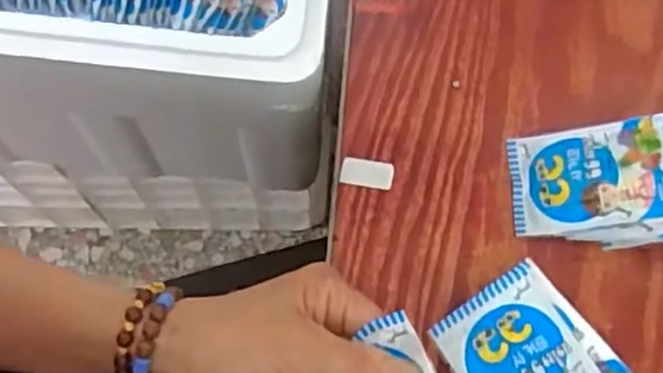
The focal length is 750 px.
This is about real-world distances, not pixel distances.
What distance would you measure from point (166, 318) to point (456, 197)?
19.5 cm

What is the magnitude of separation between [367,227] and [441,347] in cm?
9.0

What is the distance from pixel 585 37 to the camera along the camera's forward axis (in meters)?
0.493

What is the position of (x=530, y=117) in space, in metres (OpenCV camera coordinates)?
(0.130, -0.045, 0.482)

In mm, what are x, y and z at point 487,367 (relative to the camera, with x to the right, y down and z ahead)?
(85, 99, 407)

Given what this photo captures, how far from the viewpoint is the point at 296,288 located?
0.372 meters

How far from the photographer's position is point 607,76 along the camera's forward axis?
19.27 inches

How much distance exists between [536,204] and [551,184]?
16 mm

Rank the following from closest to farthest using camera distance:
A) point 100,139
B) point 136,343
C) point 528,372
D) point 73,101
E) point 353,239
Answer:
point 136,343
point 528,372
point 353,239
point 73,101
point 100,139

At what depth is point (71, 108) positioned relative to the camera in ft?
1.775

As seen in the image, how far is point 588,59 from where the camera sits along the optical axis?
1.606ft

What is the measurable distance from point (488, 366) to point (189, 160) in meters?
0.326

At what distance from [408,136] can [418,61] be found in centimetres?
5.5

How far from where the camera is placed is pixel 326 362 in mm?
356

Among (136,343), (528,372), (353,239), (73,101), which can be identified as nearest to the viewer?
(136,343)

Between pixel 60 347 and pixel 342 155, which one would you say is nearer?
pixel 60 347

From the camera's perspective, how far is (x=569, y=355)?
16.06 inches

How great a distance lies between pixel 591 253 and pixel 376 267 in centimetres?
13.3

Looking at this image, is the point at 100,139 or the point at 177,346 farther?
the point at 100,139

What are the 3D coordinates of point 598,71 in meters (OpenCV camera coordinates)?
(0.177, -0.076, 0.489)

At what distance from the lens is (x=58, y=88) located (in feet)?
1.668

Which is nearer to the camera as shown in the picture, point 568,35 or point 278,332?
point 278,332

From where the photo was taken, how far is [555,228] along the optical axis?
0.448 m
